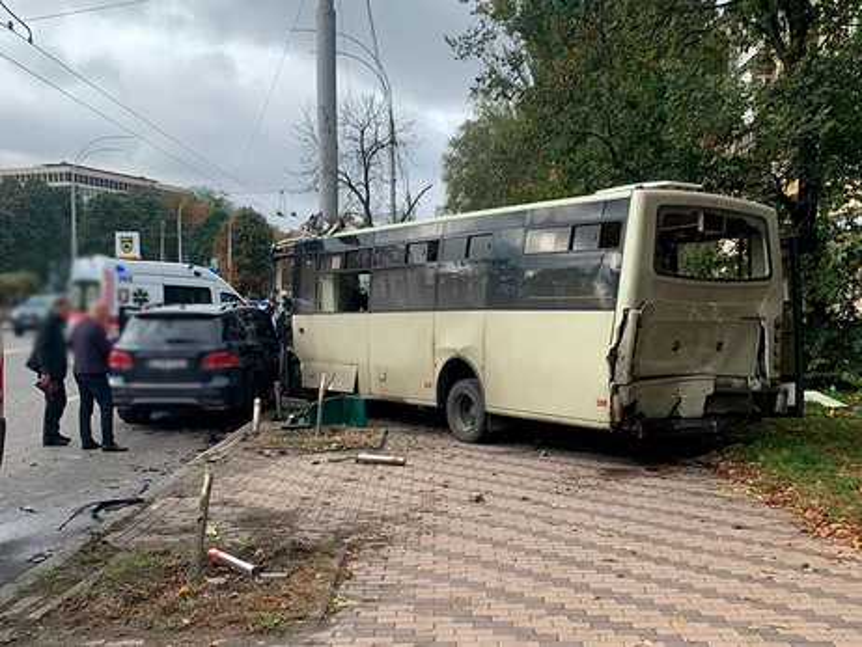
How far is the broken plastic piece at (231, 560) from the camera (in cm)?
514.5
